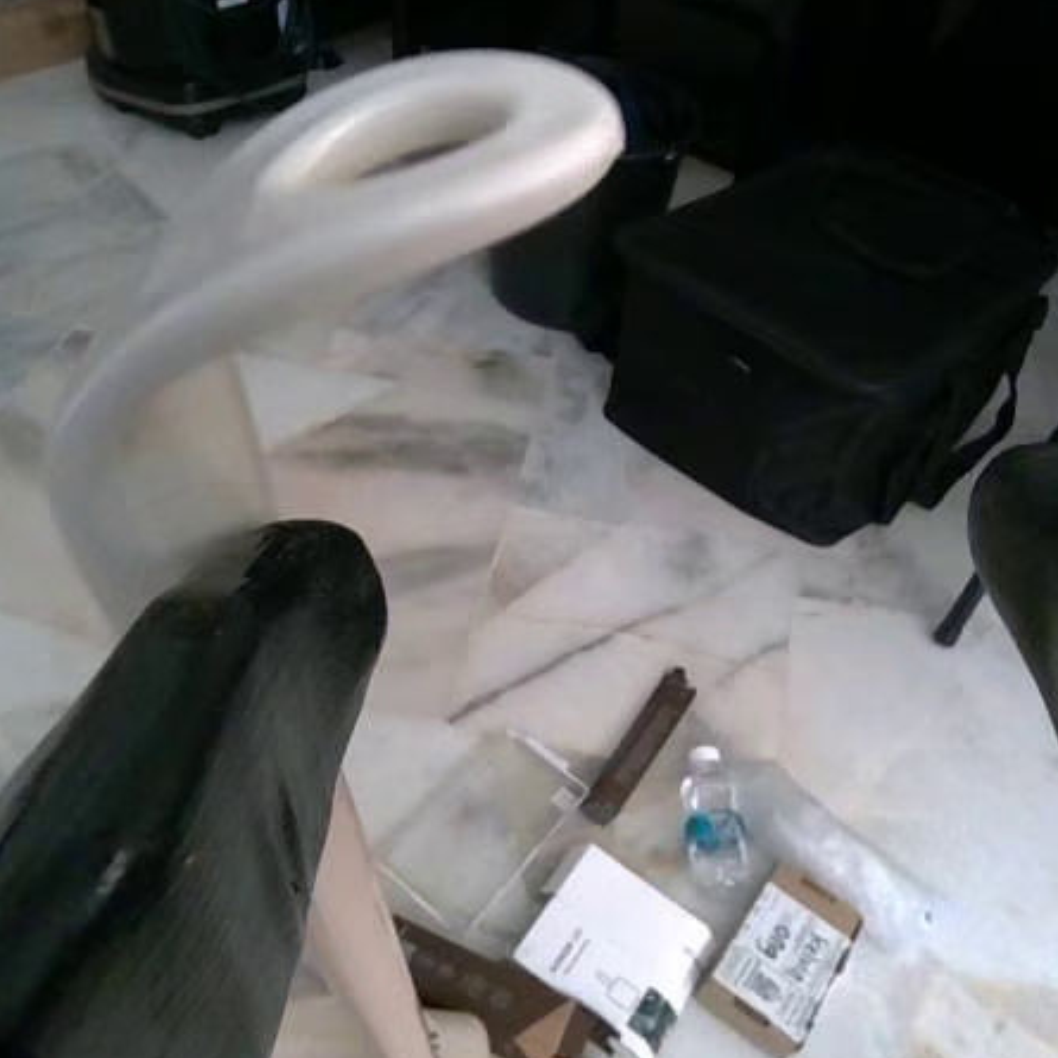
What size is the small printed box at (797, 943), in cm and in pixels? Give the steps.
Physical size ≈ 12.7 cm
Opposite edges: (740, 1032), (829, 894)
Apparent size = √((829 - 740)² + (1032 - 894)²) = 164 px
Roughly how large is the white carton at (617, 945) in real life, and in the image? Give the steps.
Physical size ≈ 12.6 cm
Opposite edges: (550, 901), (689, 993)
Apparent size = √((689 - 550)² + (993 - 901)²) = 167 px
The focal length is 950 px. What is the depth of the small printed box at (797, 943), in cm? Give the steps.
Distance = focal length · physical size / apparent size = 950 · 12.7 / 164 = 73.6 cm
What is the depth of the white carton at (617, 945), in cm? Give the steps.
Distance = focal length · physical size / apparent size = 950 · 12.6 / 167 = 71.7 cm
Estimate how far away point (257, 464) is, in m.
0.089
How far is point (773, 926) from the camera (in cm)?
74.1
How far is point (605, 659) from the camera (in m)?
0.940
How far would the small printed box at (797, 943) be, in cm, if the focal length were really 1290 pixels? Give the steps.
Distance = focal length · physical size / apparent size = 1290 · 12.7 / 164 = 99.9 cm
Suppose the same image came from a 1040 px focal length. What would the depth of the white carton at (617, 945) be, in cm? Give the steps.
Distance = focal length · physical size / apparent size = 1040 · 12.6 / 167 = 78.5 cm
